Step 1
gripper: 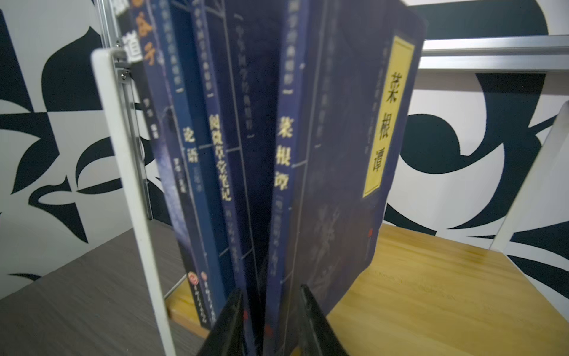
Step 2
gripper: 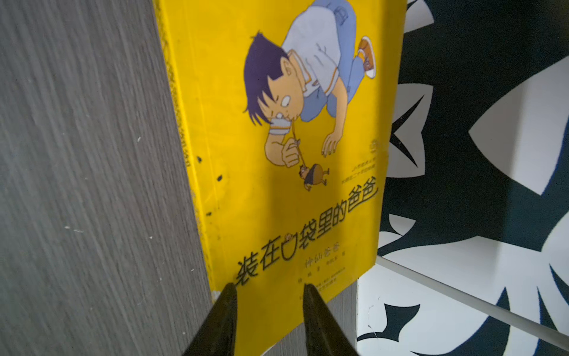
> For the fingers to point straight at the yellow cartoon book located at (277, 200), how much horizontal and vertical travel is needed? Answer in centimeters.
right: 0.4 and up: 2.8
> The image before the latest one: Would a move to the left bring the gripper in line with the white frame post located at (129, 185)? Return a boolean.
True
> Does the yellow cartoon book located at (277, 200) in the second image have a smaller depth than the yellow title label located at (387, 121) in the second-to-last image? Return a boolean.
True
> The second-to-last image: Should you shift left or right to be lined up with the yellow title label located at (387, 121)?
right
